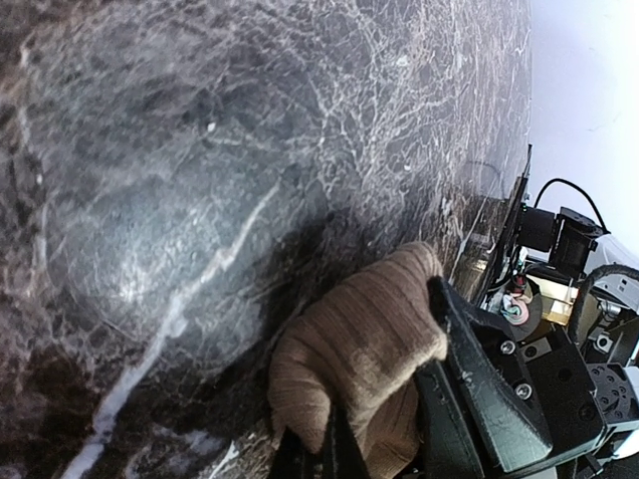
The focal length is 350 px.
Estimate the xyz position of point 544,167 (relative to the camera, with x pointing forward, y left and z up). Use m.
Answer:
(0.589, -0.456, 0.146)

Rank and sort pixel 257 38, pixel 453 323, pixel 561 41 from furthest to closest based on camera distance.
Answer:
1. pixel 561 41
2. pixel 453 323
3. pixel 257 38

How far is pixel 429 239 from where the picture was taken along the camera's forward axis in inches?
6.70

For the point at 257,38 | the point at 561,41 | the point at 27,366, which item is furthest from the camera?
the point at 561,41

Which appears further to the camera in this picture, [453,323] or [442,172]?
[442,172]

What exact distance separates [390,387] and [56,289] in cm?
7.7

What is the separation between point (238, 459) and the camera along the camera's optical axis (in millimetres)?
91

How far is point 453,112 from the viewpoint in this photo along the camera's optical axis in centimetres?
15.9

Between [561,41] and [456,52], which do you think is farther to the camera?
[561,41]

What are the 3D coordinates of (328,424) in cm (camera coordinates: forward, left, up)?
(7.7, -0.2, -4.5)

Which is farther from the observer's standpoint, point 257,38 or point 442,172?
point 442,172

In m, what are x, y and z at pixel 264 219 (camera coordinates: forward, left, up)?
(0.077, 0.012, 0.005)

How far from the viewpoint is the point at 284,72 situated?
6.9 cm

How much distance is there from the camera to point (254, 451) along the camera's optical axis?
9.7 cm

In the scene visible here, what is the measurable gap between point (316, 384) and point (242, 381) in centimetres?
2.0

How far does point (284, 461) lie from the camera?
0.209ft

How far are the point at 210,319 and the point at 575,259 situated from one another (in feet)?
1.647

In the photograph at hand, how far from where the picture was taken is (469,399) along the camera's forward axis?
86 millimetres

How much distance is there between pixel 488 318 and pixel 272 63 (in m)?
0.113

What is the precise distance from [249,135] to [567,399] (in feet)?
0.473

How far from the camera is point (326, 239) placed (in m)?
0.097

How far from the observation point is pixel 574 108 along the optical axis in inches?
18.91

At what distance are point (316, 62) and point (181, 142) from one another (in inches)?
1.59
